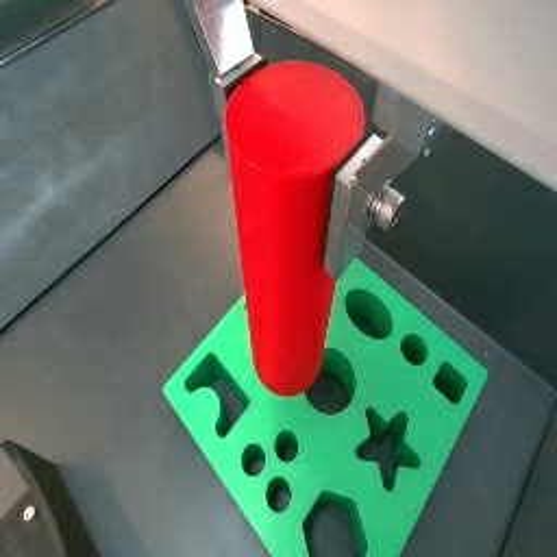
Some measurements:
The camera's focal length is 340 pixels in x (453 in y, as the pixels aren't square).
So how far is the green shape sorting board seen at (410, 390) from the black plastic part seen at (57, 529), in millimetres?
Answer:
327 mm
